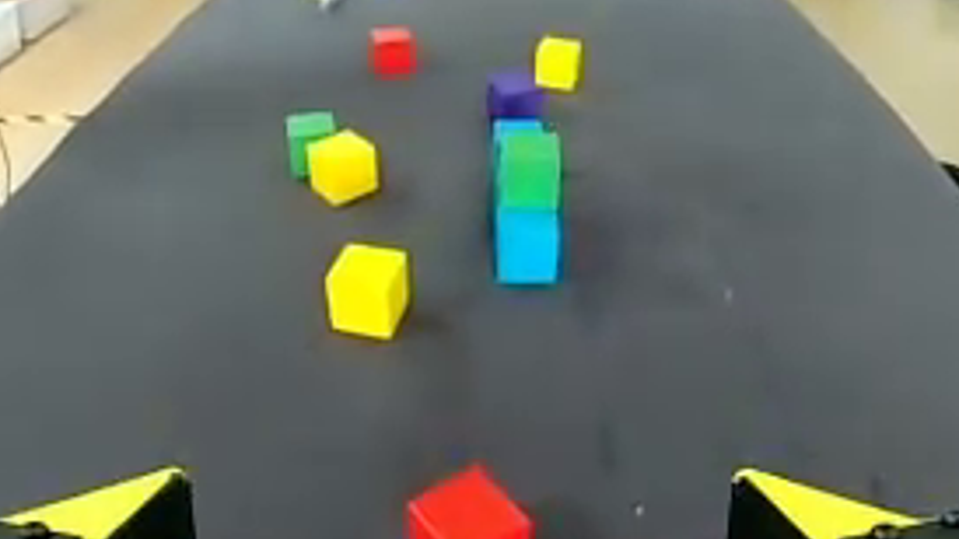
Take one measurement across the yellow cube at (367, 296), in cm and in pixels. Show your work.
True size: about 4.3 cm
Opposite edges: (367, 246), (367, 337)
Size in the image = 337 - 246 = 91 px
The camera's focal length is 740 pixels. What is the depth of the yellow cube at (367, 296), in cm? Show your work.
Depth = focal length * true size / size in the image = 740 * 4.3 / 91 = 35.0 cm
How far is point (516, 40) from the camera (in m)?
0.66
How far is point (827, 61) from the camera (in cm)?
65.8
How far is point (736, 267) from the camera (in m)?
0.39
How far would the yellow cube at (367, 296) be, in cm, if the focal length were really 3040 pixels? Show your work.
Depth = focal length * true size / size in the image = 3040 * 4.3 / 91 = 143.6 cm
